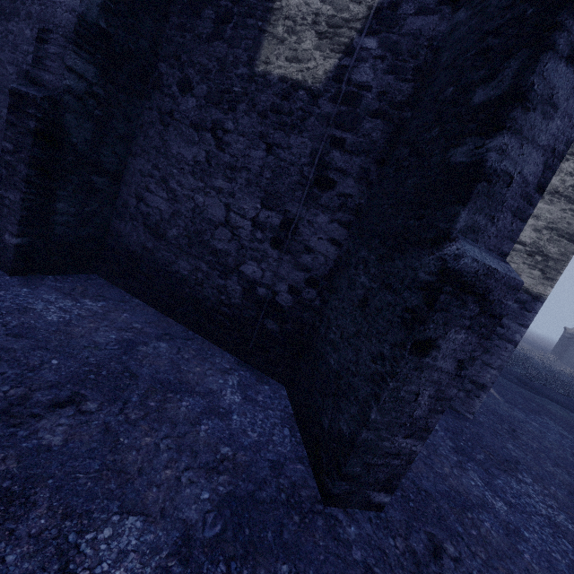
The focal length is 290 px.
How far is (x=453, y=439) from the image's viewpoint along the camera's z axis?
4.38 metres

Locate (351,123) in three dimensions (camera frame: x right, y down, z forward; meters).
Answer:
(0.76, -1.95, 3.42)

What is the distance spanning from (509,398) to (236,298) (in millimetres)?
8354

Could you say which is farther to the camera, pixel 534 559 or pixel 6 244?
pixel 6 244

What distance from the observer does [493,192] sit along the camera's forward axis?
1.99 meters

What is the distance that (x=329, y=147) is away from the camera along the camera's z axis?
139 inches

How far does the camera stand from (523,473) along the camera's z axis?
4234 millimetres

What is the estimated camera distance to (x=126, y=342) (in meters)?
3.47

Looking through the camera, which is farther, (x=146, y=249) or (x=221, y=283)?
(x=146, y=249)

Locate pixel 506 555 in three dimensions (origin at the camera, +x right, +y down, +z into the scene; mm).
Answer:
(2037, 2495, 2666)

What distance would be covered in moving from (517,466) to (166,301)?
5.94m

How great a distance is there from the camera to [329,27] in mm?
3426

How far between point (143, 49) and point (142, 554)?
560 centimetres

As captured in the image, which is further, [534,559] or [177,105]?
[177,105]

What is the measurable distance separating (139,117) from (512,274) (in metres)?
5.21

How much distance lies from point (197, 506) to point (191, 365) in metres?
1.73

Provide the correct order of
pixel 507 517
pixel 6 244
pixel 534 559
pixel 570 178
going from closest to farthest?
pixel 534 559 → pixel 507 517 → pixel 6 244 → pixel 570 178

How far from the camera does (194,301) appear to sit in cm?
432

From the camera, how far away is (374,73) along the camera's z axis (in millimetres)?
3301

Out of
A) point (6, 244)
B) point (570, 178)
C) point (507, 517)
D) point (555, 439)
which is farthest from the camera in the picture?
point (555, 439)

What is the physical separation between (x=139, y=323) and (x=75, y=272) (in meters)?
1.66

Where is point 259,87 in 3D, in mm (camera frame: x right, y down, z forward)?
(-359, -2616, 3762)

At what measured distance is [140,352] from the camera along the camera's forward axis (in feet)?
11.1
